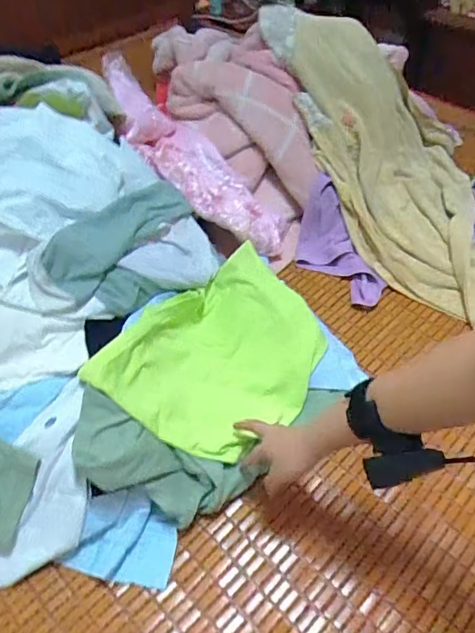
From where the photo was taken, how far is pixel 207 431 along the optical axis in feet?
2.184

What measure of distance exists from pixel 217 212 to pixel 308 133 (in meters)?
0.253

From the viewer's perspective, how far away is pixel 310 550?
0.637 metres

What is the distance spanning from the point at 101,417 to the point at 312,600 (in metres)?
0.339

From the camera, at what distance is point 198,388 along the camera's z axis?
0.705 meters

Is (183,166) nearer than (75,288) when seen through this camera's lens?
No

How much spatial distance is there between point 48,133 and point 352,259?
0.571 m

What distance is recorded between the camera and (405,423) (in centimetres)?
43.7

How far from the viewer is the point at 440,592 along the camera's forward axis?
59.7 centimetres

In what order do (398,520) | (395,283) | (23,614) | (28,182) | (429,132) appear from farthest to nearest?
(429,132) → (395,283) → (28,182) → (398,520) → (23,614)

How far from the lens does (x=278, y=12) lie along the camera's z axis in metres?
1.051

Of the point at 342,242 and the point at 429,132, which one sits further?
the point at 429,132

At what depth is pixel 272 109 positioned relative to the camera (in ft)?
3.209

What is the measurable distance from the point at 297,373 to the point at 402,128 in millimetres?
648

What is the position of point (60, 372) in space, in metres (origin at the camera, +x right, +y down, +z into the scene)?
(-0.237, 0.075, 0.666)

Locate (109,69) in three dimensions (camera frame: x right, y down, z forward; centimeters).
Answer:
(-25.2, -48.8, 98.0)

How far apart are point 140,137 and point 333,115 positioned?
384mm

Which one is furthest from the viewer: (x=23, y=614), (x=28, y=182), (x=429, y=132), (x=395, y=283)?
(x=429, y=132)

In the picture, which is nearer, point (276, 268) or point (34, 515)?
point (34, 515)

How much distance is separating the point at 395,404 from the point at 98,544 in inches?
16.75

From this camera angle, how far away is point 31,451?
614 millimetres

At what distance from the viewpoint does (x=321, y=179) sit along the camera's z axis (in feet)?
3.183

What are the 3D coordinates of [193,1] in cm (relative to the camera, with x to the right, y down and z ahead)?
(-17.9, -130.0, 204.4)
